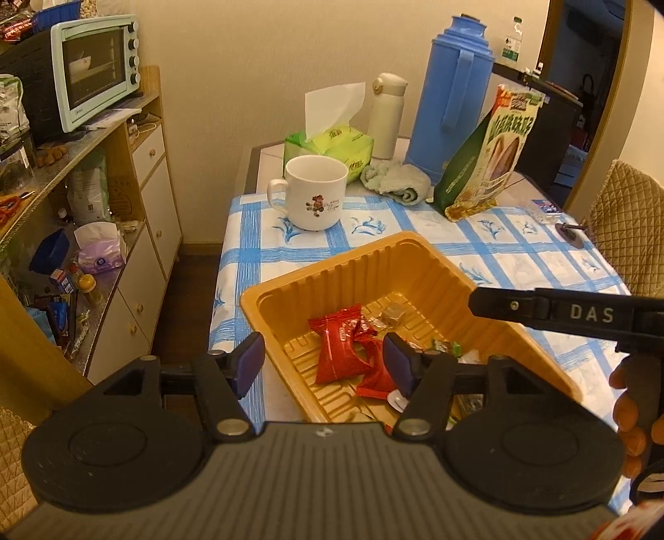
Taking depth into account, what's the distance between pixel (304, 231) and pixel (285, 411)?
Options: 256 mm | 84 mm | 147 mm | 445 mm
256 mm
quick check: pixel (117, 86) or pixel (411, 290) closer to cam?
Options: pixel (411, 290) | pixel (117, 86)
pixel (411, 290)
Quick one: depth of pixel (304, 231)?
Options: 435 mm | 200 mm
435 mm
